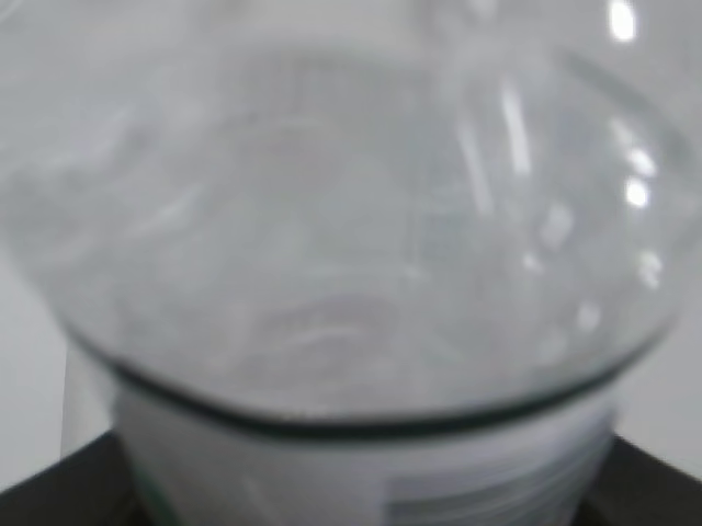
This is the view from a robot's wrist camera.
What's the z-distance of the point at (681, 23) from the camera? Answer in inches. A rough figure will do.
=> 16 inches
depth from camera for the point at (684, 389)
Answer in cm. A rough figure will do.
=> 33 centimeters
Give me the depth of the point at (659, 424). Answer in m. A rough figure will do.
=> 0.32 meters
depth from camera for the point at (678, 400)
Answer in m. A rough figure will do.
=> 0.33 meters
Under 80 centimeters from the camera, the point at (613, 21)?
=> Yes
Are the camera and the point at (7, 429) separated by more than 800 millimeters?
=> No
